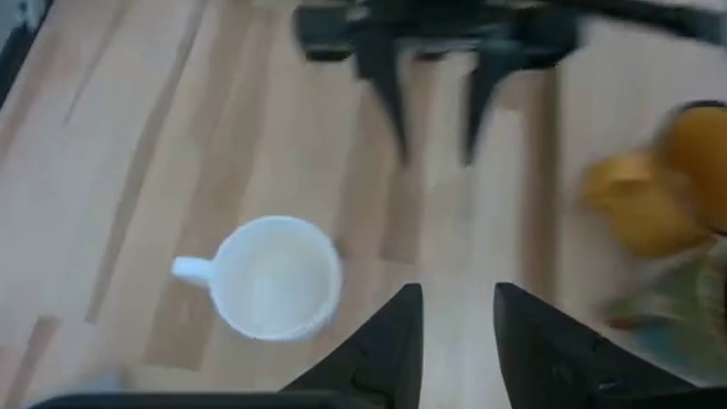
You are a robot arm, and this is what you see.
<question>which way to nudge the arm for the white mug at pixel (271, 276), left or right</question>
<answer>Left</answer>
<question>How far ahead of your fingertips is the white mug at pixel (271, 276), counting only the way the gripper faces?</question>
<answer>~178 millimeters</answer>
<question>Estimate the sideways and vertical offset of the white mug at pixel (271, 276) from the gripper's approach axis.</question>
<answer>Left by 111 millimeters / down by 87 millimeters</answer>
